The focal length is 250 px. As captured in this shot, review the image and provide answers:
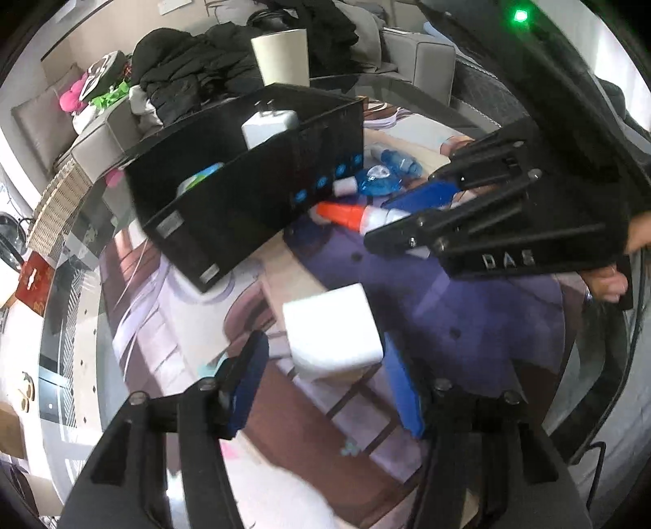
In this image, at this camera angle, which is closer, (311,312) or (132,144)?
(311,312)

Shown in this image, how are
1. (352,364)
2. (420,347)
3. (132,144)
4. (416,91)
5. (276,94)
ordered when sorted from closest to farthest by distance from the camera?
1. (352,364)
2. (420,347)
3. (276,94)
4. (416,91)
5. (132,144)

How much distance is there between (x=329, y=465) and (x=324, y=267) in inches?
4.86

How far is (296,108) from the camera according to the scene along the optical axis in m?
0.21

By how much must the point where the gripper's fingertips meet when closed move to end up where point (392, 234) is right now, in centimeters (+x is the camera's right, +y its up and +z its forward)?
(3.9, 5.5, 0.7)

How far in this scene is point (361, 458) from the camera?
10.3 cm

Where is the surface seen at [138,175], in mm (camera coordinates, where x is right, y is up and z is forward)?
(-162, 84, 163)

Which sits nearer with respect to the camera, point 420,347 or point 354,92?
point 420,347

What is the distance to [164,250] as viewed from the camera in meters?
0.12

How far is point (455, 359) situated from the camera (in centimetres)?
12.6

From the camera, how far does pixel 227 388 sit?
0.245ft

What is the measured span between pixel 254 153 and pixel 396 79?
473 millimetres

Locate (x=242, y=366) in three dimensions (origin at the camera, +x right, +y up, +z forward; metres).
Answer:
(-0.032, -0.037, 0.090)

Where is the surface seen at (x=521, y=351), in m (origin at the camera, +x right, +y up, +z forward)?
(0.130, -0.053, 0.120)

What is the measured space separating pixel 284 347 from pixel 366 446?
0.07m

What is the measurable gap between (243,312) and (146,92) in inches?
40.06

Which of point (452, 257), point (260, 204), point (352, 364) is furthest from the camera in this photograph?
point (260, 204)

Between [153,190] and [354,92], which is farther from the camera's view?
[354,92]

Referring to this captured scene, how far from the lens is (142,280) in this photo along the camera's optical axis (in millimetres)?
178

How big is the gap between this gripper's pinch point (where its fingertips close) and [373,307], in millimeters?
38

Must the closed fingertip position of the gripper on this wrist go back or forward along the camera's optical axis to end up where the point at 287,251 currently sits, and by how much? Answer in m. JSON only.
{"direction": "forward", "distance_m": 0.047}

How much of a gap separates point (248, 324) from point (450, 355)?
12.5cm

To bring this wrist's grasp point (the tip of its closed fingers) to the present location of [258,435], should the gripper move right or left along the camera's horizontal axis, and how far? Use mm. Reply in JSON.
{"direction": "left", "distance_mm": 36}

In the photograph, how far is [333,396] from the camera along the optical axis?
12.4 centimetres

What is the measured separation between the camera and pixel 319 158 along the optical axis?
167 millimetres

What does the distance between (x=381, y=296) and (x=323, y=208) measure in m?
0.08

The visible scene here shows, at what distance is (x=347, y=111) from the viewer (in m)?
0.15
